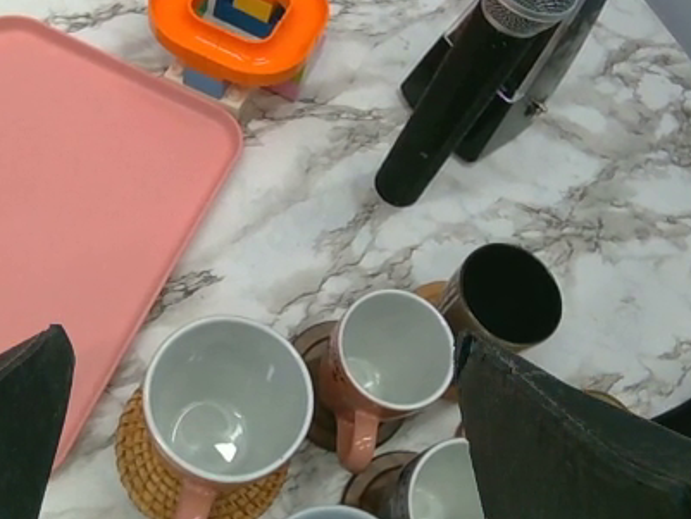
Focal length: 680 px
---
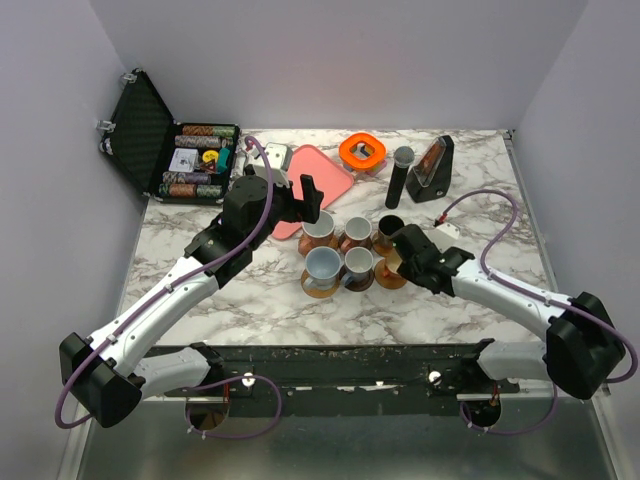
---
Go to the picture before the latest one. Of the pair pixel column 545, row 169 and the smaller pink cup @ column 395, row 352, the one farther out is pixel column 545, row 169.
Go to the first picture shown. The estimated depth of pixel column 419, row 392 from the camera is 0.38 m.
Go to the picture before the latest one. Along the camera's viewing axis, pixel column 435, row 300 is 0.50 m out.
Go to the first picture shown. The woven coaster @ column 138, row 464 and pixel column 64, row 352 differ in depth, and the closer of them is pixel column 64, row 352.
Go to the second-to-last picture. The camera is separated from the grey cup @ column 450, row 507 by 0.37 m.
